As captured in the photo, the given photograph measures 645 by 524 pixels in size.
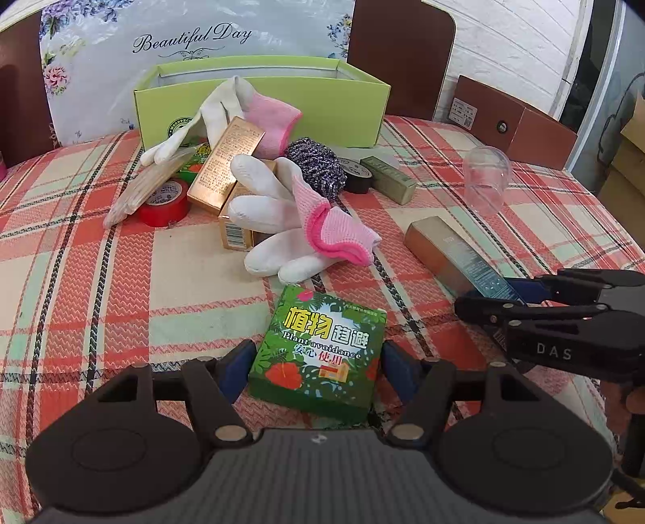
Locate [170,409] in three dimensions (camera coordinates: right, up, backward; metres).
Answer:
(-0.075, -0.069, -0.127)

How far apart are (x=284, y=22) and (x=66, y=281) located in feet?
1.39

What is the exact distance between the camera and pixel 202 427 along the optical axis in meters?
0.06

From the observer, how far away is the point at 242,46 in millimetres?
331

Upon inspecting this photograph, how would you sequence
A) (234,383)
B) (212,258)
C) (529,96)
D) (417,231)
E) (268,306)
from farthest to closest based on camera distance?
(529,96), (417,231), (212,258), (268,306), (234,383)

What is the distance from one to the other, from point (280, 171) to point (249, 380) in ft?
0.55

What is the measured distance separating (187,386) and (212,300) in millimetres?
106

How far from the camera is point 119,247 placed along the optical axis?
198 mm

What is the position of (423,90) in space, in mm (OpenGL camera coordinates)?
(199, 346, -466)

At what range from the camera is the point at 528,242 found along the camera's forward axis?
28.8 cm

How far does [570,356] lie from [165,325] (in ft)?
0.72

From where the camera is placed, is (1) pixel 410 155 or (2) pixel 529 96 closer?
(1) pixel 410 155

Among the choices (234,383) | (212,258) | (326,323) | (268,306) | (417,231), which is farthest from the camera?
(417,231)

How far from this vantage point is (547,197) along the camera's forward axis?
394 millimetres

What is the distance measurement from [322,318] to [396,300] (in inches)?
2.76

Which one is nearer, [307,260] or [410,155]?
[307,260]

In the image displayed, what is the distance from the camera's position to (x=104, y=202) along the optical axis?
22.9 cm

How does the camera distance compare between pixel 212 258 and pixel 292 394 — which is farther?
pixel 212 258

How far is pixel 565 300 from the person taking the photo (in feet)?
0.55

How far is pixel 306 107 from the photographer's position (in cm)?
28.6

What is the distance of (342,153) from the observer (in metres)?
0.33

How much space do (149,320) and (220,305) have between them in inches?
1.87

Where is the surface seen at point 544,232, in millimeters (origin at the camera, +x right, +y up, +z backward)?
(299, 53, -311)
